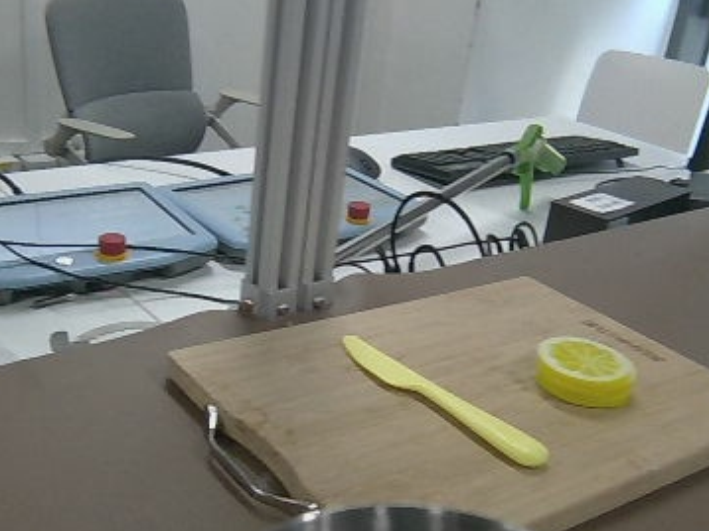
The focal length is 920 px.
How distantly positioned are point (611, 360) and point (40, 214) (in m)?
0.69

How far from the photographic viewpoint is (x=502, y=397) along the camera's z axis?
22.51 inches

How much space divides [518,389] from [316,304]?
0.17 meters

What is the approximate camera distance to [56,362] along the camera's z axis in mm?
580

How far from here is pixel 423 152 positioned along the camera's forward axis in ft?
4.94

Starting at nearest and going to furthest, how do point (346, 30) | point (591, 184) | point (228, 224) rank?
point (346, 30)
point (228, 224)
point (591, 184)

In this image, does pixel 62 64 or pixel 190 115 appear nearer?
pixel 62 64

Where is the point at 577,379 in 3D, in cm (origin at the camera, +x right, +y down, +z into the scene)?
(13.7, 7.1, 56.6)

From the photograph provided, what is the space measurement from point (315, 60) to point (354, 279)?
0.20m

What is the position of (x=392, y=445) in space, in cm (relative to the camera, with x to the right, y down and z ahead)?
(2.1, 10.0, 50.7)

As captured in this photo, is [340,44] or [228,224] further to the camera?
[228,224]

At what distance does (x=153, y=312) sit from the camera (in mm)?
894

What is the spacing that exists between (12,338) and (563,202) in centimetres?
67.7

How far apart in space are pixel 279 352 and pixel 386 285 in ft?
0.58

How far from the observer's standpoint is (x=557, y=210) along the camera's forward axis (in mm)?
1149

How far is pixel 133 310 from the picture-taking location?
2.931ft

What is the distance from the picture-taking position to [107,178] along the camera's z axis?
3.980ft

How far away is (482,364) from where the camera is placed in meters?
0.61

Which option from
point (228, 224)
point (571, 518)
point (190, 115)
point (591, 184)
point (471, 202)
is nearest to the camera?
point (571, 518)

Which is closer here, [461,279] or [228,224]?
[461,279]

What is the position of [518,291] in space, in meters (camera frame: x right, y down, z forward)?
(0.130, 0.021, 0.739)

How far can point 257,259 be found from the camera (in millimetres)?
652

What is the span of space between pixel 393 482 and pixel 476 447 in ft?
0.21
